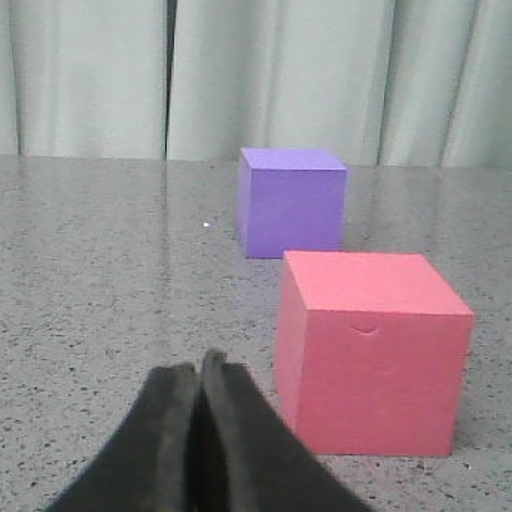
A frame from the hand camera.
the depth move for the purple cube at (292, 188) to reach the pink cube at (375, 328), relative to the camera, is closer
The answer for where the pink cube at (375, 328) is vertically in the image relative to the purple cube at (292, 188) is down.
